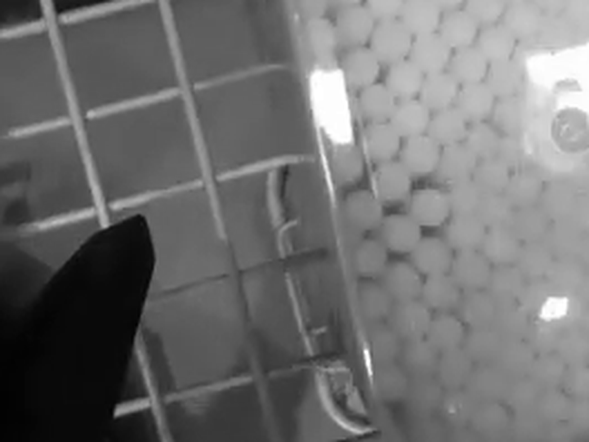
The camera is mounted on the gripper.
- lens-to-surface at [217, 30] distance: 811 mm
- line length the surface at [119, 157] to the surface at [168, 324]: 185 mm
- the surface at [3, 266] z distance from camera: 776 mm
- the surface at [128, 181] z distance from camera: 788 mm
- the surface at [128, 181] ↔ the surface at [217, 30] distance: 188 mm
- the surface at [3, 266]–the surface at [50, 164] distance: 115 mm
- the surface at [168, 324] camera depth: 811 mm
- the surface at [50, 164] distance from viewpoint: 787 mm
